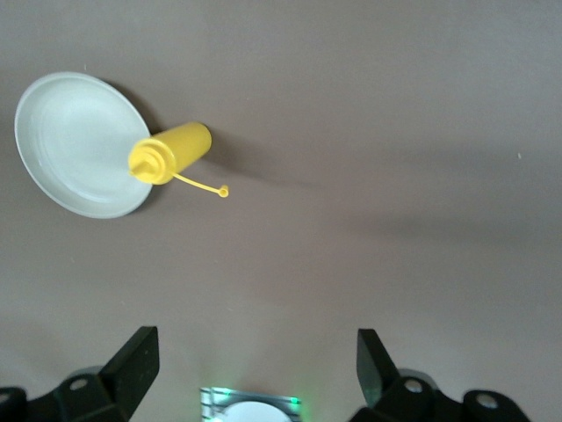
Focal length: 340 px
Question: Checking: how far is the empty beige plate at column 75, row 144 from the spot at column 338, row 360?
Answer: The spot at column 338, row 360 lies at a distance from the empty beige plate at column 75, row 144 of about 0.545 metres.

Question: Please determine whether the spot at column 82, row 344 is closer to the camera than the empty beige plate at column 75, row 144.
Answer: No

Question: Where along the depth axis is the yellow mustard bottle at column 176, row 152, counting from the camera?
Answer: Along the camera's viewing axis, the yellow mustard bottle at column 176, row 152 is 0.339 metres out.

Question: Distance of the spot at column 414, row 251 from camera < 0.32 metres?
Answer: No

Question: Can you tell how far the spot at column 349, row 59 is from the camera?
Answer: From the viewpoint of this photo, the spot at column 349, row 59 is 0.410 metres away.

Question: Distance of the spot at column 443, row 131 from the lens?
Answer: Measured from the camera, the spot at column 443, row 131 is 0.432 metres away.

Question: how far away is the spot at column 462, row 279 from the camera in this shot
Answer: The camera depth at the spot at column 462, row 279 is 0.512 metres.

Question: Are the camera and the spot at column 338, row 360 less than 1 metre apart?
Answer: Yes

